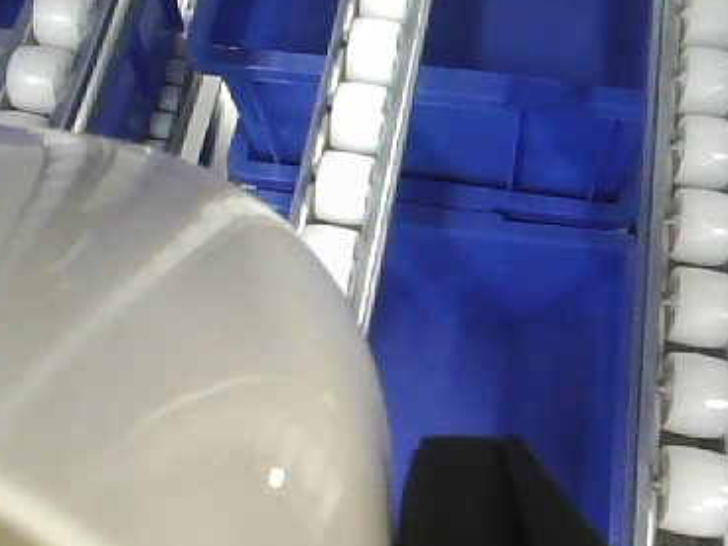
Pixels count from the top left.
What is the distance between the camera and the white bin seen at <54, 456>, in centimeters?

7.0

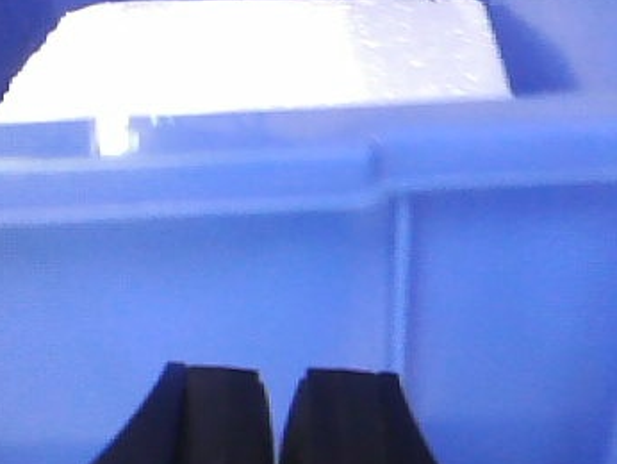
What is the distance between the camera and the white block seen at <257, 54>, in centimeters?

45.3

